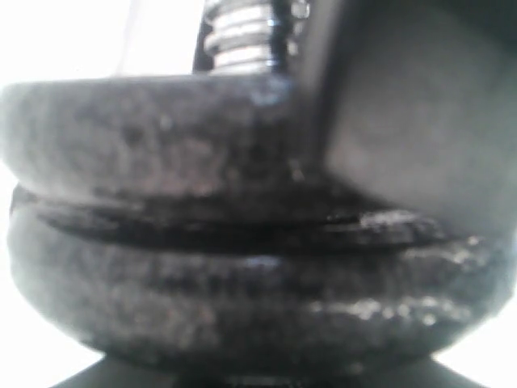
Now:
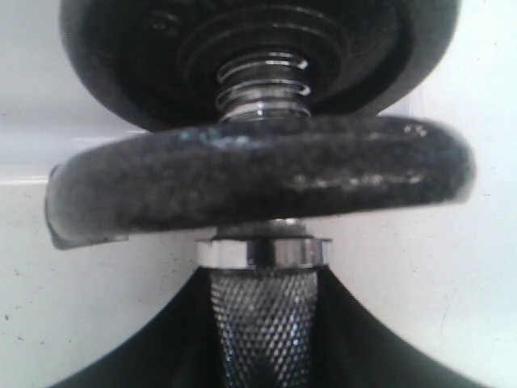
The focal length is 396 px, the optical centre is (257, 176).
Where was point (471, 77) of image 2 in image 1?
out of view
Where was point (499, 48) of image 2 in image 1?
out of view
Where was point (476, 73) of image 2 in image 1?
out of view
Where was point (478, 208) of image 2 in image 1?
out of view
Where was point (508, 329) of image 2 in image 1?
out of view
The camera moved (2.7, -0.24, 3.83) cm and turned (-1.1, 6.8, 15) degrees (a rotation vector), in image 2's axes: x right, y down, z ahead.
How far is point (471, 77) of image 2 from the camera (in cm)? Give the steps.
Same point in image 1: out of view, so can't triangulate
Depth by eye ≈ 19.5 cm
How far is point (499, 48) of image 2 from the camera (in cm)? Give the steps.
Same point in image 1: out of view, so can't triangulate
Depth by eye ≈ 20.2 cm
